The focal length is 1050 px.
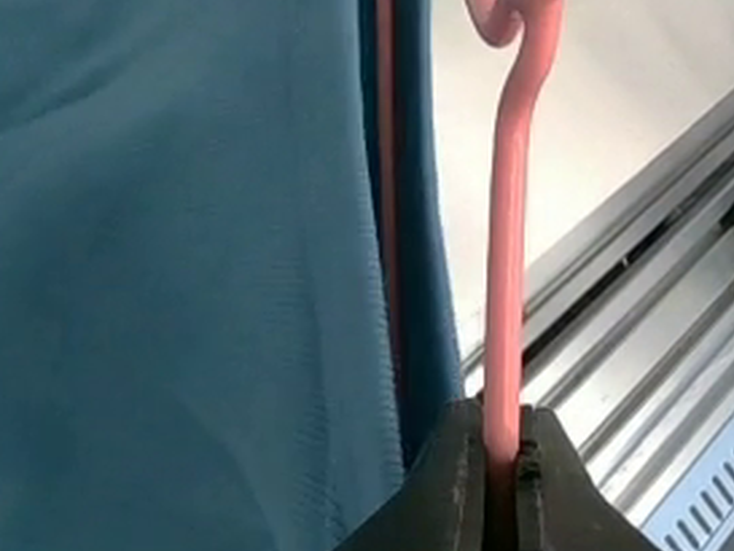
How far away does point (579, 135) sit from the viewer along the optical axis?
21.04 inches

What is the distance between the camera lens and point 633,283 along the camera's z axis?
52.2 centimetres

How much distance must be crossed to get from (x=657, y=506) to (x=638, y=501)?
0.037 ft

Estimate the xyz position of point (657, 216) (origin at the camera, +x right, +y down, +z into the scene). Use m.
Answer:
(0.154, -0.031, 0.541)

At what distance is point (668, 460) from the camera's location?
0.50 m

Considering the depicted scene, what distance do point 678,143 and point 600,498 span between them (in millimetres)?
497

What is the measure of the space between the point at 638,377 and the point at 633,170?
11.3 cm

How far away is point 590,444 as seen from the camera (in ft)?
1.59

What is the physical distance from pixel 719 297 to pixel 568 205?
0.335ft

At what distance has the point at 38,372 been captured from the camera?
1.057 feet

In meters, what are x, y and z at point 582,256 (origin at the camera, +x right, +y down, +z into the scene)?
(0.107, -0.009, 0.514)

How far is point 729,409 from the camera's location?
0.53 metres

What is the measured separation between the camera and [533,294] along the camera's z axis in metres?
0.50

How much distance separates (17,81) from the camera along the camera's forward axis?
0.36m
